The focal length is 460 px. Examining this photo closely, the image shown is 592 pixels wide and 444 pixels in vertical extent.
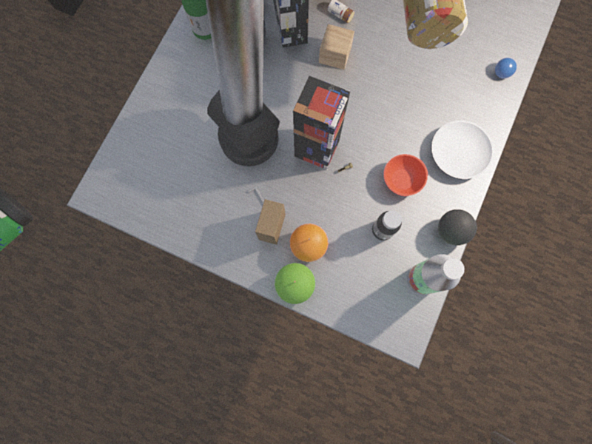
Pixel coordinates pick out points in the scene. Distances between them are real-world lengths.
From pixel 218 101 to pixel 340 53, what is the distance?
0.887ft

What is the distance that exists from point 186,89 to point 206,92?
41mm

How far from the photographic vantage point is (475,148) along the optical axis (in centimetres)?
89.6

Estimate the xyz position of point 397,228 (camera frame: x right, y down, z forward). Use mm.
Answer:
(174, 11, 792)

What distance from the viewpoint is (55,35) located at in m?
1.905

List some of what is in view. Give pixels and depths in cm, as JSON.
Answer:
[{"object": "block", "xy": [336, 46], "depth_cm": 88.9}, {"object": "bottle", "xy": [387, 225], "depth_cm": 77.6}, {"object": "bowl", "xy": [462, 149], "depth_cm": 89.6}]

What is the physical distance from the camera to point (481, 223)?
1.727 meters

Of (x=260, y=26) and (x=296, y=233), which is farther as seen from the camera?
(x=296, y=233)

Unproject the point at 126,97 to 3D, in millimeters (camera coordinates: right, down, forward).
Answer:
(-677, -499, 1845)

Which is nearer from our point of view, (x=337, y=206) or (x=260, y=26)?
(x=260, y=26)

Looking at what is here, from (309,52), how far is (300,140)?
0.252 metres

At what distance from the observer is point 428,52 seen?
0.945 m

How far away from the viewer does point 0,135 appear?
5.958 ft

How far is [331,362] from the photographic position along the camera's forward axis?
162.6 cm

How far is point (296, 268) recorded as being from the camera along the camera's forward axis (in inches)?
31.35

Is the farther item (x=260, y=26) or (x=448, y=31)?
(x=448, y=31)

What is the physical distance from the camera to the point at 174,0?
6.351 ft
